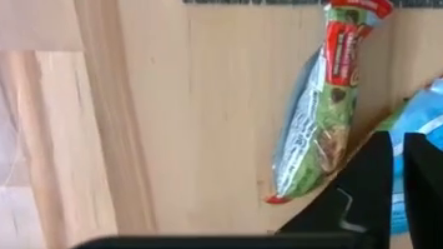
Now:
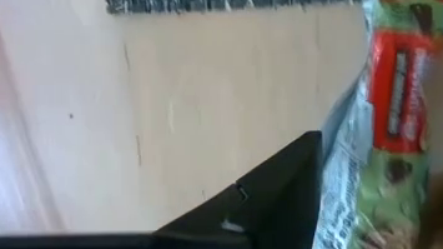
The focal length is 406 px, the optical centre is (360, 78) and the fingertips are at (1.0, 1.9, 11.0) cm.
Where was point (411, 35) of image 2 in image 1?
[346, 25]
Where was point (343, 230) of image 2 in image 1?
[308, 133]
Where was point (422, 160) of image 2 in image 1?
[351, 91]
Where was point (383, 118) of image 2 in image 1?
[331, 66]
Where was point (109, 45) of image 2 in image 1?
[180, 20]
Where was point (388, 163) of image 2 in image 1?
[332, 90]
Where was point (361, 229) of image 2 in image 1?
[318, 131]
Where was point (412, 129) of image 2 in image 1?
[345, 73]
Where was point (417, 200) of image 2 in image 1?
[348, 113]
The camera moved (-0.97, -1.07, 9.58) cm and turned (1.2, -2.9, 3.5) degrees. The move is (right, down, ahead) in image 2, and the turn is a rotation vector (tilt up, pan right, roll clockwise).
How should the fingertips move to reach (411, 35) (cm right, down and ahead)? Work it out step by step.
In image 1: (346, 25)
Lens distortion: small
Without the rotation = (346, 25) rotated by (-1.2, 2.9, -3.5) degrees = (364, 34)
Shift in x = 364 − 411 = -47 px
Pixels from centre = 364 − 360 = 4 px
Depth = (focal length × move right − pixels from centre × move ahead) ÷ shift = (406 × (-0.97) − 4 × 9.58) ÷ (-47) = (-393.82 − 38.32) ÷ (-47) = -432.14 ÷ (-47) = 9.2 cm
Right of the camera = (x − centre x) × depth ÷ focal length = (411 − 360) × 9.2 ÷ 406 = 1.2 cm
Down from the camera = (y − centre y) × depth ÷ focal length = (35 − 78) × 9.2 ÷ 406 = -1.0 cm
From the fingertips = (right, down, depth) − fingertips = (1.2, -1.0, 9.2) − (1.0, 1.9, 11.0) = (0.2, -2.9, -1.8) cm
Would closing now pinch that exact spot? no
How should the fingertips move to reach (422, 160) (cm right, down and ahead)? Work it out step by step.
In image 1: (351, 91)
Lens distortion: small
Without the rotation = (351, 91) rotated by (-1.2, 2.9, -3.5) degrees = (373, 99)
Shift in y = 99 − 160 = -61 px
Pixels from centre = 99 − 78 = 21 px
Depth = (focal length × move down − pixels from centre × move ahead) ÷ shift = (406 × (-1.07) − 21 × 9.58) ÷ (-61) = (-434.42 − 201.18) ÷ (-61) = -635.6 ÷ (-61) = 10.4 cm
Right of the camera = (x − centre x) × depth ÷ focal length = (422 − 360) × 10.4 ÷ 406 = 1.6 cm
Down from the camera = (y − centre y) × depth ÷ focal length = (160 − 78) × 10.4 ÷ 406 = 2.1 cm
From the fingertips = (right, down, depth) − fingertips = (1.6, 2.1, 10.4) − (1.0, 1.9, 11.0) = (0.6, 0.2, -0.6) cm
Would closing now pinch that exact spot? yes
